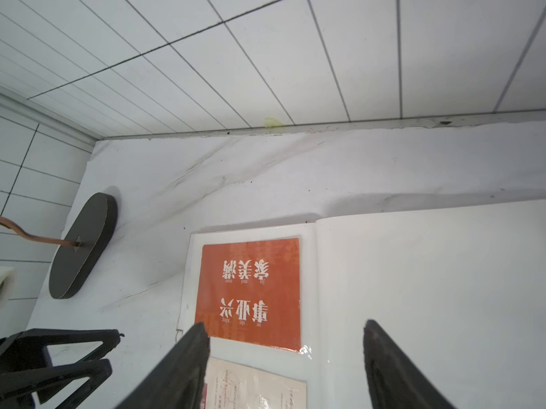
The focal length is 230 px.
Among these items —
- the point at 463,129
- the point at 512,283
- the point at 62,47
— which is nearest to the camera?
the point at 512,283

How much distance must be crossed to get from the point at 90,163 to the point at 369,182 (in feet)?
2.201

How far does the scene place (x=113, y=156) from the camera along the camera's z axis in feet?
1.791

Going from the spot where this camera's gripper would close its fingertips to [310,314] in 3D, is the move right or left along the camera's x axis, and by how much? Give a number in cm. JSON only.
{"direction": "right", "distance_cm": 3.2}

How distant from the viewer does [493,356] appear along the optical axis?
15.5 centimetres

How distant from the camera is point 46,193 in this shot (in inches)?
22.95

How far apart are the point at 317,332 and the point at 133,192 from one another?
16.63 inches

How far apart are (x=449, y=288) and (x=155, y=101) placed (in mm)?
433

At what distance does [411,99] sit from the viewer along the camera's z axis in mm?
216

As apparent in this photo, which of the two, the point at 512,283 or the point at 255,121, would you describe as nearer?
the point at 512,283

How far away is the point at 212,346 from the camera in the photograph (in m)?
0.273

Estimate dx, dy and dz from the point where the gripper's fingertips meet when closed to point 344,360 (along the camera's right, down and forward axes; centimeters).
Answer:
(5.8, 7.6, 10.1)

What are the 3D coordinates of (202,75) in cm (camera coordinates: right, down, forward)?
(-8.2, -14.3, 27.5)

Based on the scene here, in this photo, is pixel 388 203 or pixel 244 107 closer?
pixel 388 203

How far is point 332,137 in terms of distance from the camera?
0.887 ft

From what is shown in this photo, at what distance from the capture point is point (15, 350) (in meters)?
0.220

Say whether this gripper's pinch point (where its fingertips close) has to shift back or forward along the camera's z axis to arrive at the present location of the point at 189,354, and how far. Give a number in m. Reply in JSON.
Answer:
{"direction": "back", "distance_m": 0.017}

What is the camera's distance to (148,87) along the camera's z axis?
0.335 meters

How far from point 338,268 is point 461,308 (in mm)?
97

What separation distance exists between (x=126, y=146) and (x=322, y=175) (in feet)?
1.550

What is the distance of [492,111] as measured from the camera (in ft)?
0.655

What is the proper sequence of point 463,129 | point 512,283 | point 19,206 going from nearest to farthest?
point 512,283, point 463,129, point 19,206

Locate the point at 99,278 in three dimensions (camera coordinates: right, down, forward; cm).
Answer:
(-32.2, 12.9, 44.2)

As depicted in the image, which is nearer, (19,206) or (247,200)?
(247,200)

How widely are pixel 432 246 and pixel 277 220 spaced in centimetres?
16.0

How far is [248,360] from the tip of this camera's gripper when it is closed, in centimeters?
18.4

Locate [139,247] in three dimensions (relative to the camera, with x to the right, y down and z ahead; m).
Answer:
(-0.229, 0.069, 0.405)
